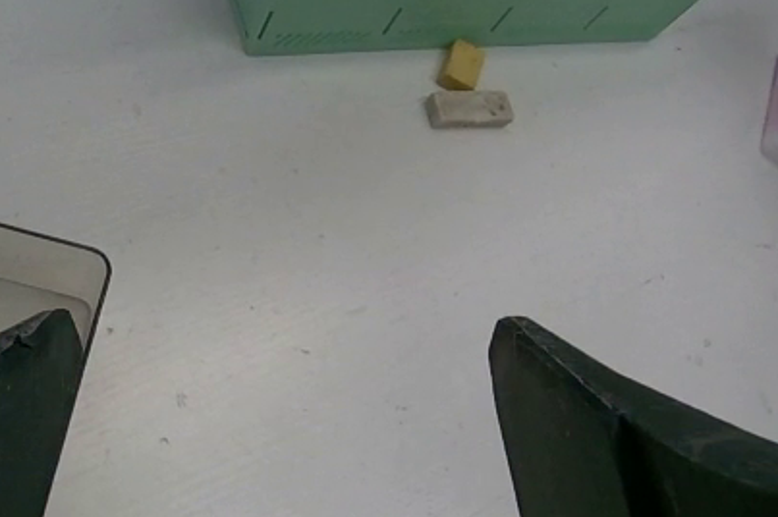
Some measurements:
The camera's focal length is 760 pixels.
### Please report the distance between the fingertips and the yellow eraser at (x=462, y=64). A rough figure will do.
36 centimetres

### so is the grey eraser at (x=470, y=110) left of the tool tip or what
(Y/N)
N

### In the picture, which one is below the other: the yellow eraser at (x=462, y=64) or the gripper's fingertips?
the gripper's fingertips

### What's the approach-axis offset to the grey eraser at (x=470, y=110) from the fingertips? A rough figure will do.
27 centimetres

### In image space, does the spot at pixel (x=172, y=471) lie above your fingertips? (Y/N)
N

